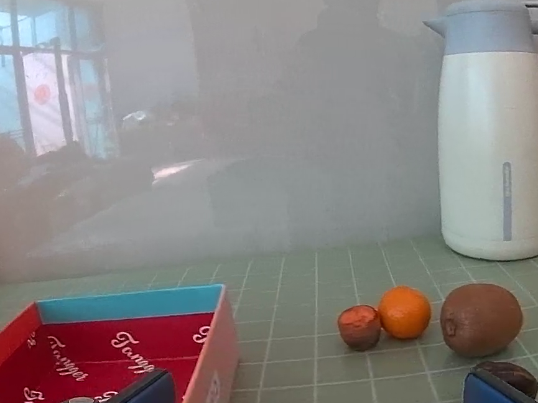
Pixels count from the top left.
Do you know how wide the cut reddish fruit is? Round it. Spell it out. Three centimetres.
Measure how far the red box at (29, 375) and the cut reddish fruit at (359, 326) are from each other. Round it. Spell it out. Twenty-five centimetres.
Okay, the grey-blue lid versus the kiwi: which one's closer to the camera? The kiwi.
